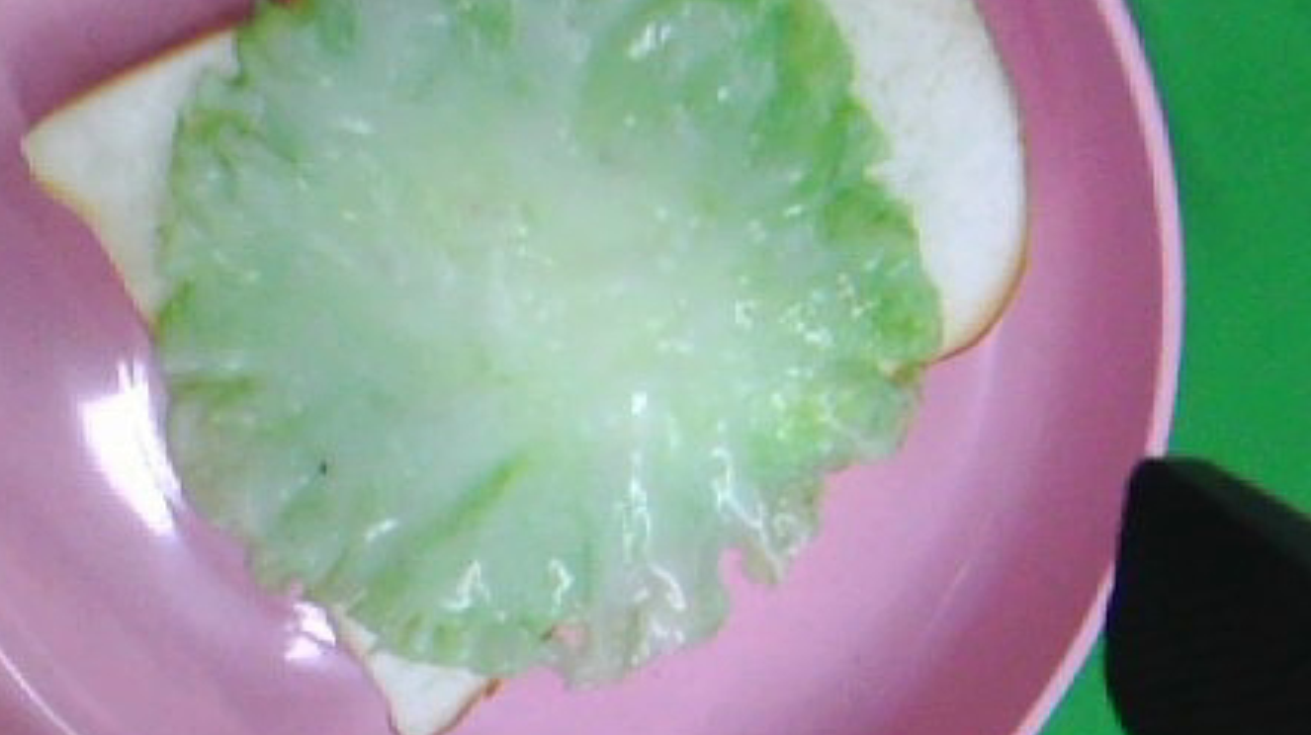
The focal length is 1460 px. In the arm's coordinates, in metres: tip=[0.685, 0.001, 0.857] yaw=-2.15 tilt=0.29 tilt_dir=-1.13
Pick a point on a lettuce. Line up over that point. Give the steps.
Lettuce: pixel (550, 288)
Spot straight below the gripper: (411, 336)
Offset right in the picture ≈ 0.020 m
Offset up in the picture ≈ 0.006 m
Picture right, in the arm's axes = (cos(yaw), sin(yaw)) = (cos(-2.15), sin(-2.15)) = (-0.547, -0.837)
Picture up, in the arm's axes = (-sin(yaw), cos(yaw)) = (0.837, -0.547)
Move = offset right × picture right + offset up × picture up = 0.020 × (-0.547, -0.837) + 0.006 × (0.837, -0.547) = (-0.006, -0.020) m
Target = tip + move = (0.685, 0.001) + (-0.006, -0.020) = (0.679, -0.019) m
Distance to move = √((-0.006)² + (-0.020)²) = 0.021 m
Already lined up (within 0.02 m)? 0.021 ≥ 0.02, so no
